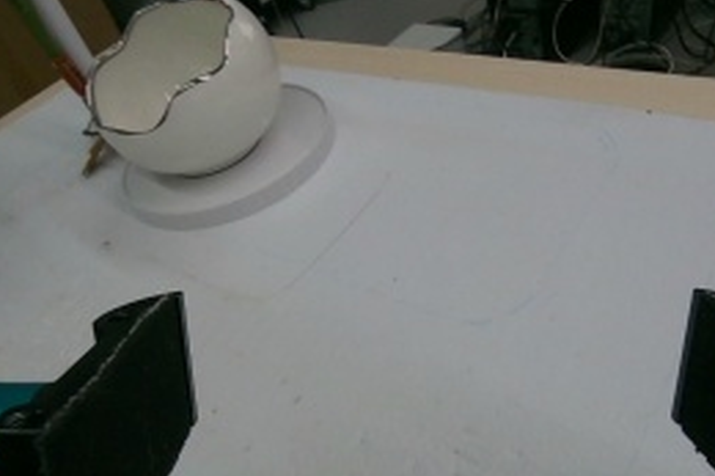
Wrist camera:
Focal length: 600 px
**Question:** Would a ruler show the white egg-shaped bowl as wider than 6.2 cm?
**Answer:** Yes

**Question:** How far away from the viewer does the white egg-shaped bowl sit? Tell me briefly.
**Answer:** It's about 37.4 cm away.

